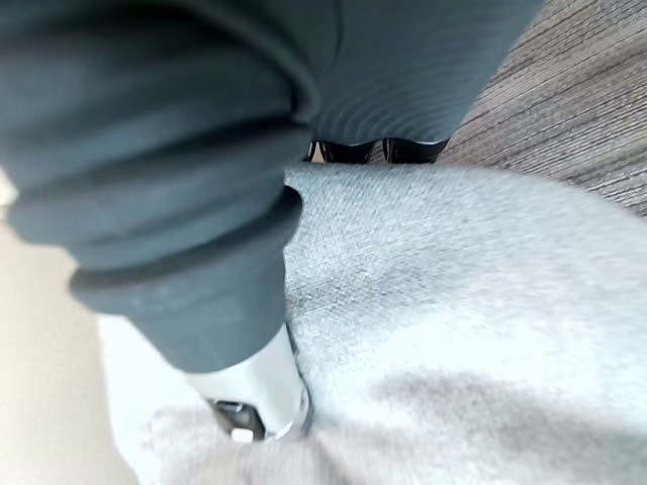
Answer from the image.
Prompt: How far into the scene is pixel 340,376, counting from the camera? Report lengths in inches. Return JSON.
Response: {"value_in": 3.6}

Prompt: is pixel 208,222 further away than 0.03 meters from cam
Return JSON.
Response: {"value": true}

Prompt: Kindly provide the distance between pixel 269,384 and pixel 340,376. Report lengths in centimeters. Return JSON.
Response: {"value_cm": 2.2}

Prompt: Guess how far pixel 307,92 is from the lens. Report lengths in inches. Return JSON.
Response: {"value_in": 2.7}

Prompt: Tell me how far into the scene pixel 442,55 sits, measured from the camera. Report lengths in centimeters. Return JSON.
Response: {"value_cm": 7.8}

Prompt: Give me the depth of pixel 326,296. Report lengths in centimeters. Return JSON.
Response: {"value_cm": 8.8}

